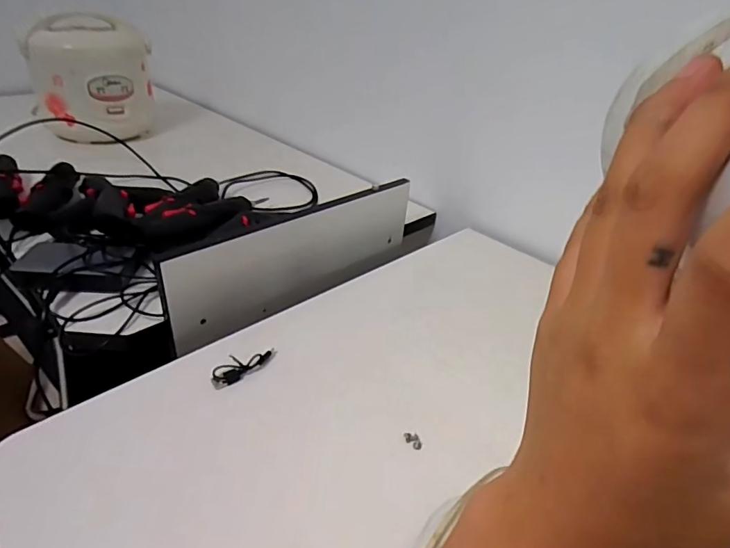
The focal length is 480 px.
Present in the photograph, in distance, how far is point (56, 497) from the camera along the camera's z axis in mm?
409

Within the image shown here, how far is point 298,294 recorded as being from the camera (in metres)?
0.66

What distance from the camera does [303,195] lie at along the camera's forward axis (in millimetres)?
863

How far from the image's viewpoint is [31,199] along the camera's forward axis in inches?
28.05

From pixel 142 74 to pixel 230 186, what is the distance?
373mm

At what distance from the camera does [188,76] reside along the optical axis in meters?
1.40

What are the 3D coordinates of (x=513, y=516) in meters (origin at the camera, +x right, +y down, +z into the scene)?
(0.050, 0.082, 0.163)

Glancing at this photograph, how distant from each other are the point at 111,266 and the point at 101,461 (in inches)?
9.76

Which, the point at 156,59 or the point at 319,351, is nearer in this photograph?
the point at 319,351

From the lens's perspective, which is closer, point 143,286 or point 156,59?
point 143,286

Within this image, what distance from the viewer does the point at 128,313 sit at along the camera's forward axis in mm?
545

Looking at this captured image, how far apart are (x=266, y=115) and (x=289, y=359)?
1038mm

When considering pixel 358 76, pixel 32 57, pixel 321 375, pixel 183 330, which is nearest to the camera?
pixel 321 375

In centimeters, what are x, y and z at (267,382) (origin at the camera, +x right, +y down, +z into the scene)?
(-9.7, 10.7, 47.7)

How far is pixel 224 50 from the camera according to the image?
1343 millimetres

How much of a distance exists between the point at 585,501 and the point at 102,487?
413mm

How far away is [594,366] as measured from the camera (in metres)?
0.14

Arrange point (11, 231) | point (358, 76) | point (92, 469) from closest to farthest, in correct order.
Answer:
point (92, 469)
point (11, 231)
point (358, 76)

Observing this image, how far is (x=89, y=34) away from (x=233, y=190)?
1.515 ft

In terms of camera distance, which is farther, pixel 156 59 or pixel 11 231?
pixel 156 59

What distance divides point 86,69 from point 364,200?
2.183ft

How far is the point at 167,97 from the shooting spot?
1.29m

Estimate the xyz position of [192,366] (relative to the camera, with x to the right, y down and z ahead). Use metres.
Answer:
(-0.174, 0.093, 0.484)
